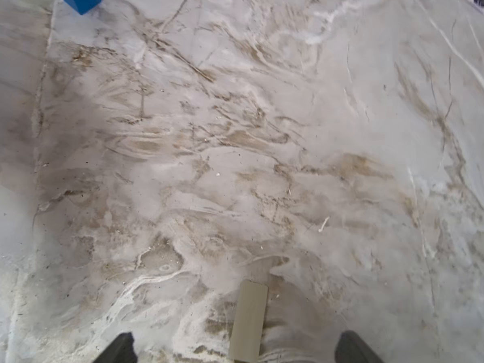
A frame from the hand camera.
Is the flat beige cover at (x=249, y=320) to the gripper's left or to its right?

right

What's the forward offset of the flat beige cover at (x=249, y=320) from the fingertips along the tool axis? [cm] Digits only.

9.4

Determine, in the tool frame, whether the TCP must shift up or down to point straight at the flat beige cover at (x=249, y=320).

down

